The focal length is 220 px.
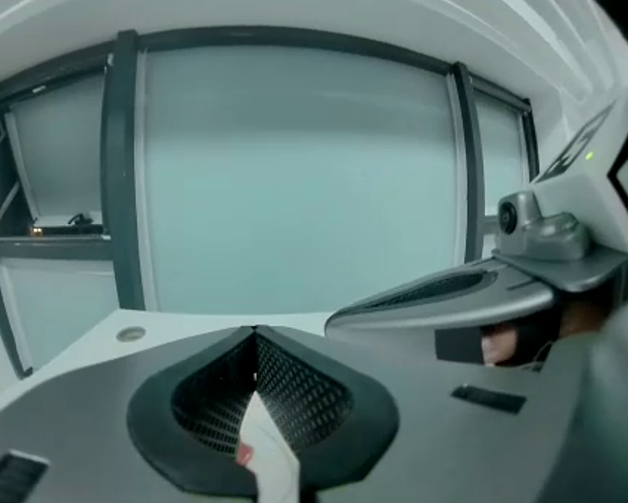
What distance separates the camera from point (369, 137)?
0.909 metres

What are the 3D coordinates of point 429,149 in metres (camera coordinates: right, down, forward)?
(0.594, -0.478, 1.027)

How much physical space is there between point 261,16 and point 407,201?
99.6 centimetres

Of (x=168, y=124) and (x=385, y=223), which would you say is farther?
(x=385, y=223)

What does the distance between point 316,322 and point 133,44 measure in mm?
1159

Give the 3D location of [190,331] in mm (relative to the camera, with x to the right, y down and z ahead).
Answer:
(-255, 181, 423)

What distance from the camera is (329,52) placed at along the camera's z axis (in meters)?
0.772

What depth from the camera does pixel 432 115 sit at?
1.003 metres

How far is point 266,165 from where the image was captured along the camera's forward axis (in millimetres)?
792

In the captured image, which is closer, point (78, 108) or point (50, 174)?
point (78, 108)

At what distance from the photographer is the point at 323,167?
86.7 cm

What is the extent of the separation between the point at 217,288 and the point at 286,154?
60.4 cm

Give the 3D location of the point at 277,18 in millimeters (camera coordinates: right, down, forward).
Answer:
(-78, -887, 583)

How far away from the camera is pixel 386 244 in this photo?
1031 mm

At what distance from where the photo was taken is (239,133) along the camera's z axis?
28.88 inches

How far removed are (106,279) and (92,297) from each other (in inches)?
5.20

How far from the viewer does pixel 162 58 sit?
552 millimetres

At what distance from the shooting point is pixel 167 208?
703 millimetres

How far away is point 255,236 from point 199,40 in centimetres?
84.0

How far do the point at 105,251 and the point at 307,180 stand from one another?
32.98 inches

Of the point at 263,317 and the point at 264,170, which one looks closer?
the point at 263,317
